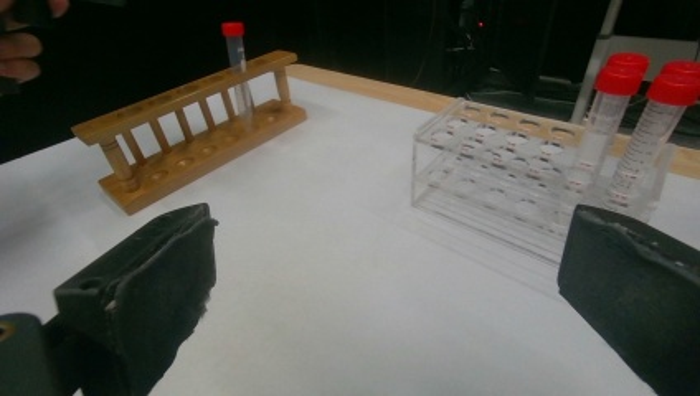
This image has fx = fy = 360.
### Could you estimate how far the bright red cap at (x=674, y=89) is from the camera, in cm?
The camera is 18.7 cm from the bright red cap at (x=674, y=89).

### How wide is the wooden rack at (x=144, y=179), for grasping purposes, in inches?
Probably around 3.6 in.

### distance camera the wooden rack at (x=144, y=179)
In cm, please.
I'd estimate 36.6 cm.

